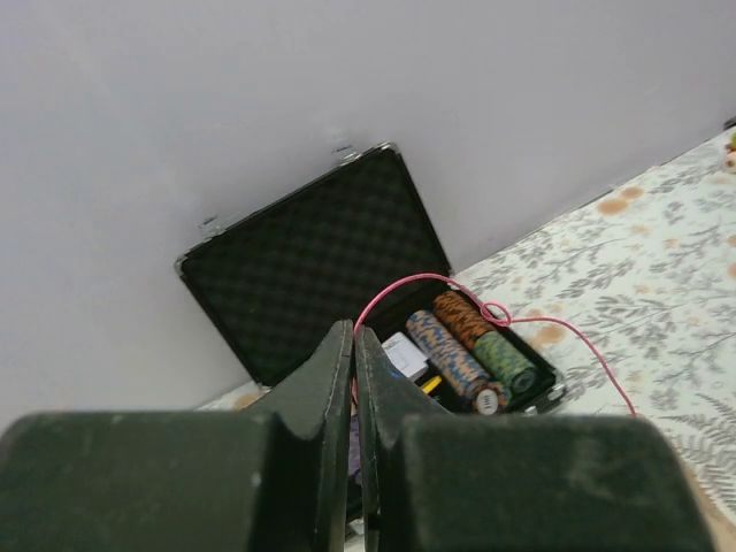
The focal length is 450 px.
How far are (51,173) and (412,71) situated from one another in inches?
16.59

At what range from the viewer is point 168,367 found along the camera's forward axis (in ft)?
2.098

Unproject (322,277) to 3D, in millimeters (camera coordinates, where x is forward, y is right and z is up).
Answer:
(576, -46, 3)

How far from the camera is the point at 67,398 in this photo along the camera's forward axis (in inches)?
24.27

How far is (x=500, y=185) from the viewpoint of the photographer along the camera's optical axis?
0.651m

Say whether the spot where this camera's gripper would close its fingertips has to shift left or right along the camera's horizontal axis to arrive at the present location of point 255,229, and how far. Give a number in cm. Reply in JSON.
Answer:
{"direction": "left", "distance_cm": 12.0}

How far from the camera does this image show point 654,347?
47.1 cm

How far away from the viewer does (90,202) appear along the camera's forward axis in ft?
1.658

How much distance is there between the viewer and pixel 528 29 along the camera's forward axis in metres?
0.550

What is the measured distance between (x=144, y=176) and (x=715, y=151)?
794 mm

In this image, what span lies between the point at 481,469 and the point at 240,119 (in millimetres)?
537

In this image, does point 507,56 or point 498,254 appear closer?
point 507,56

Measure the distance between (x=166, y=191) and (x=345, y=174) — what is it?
211mm

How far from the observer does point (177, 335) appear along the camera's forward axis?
2.029 ft

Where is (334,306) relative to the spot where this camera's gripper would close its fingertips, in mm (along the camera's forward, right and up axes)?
(442, -31, -16)

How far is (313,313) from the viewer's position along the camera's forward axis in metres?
0.587

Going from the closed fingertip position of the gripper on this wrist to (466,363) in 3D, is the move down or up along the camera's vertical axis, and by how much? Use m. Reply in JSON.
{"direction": "down", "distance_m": 0.073}

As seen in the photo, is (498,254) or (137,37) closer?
(137,37)

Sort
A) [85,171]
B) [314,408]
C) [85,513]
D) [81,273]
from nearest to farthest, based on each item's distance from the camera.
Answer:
[85,513]
[314,408]
[85,171]
[81,273]

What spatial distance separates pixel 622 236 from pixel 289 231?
17.60 inches

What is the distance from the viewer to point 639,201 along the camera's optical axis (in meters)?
0.646

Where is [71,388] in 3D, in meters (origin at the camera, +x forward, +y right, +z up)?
(0.611, -0.393, -0.148)

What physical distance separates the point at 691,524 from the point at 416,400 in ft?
0.181

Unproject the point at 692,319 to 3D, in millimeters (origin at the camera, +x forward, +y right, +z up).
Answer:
(479, 359, -42)

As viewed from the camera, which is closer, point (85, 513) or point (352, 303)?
point (85, 513)

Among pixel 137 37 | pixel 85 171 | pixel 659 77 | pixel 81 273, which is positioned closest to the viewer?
pixel 137 37

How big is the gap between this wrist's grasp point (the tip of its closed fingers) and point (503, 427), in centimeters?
11.7
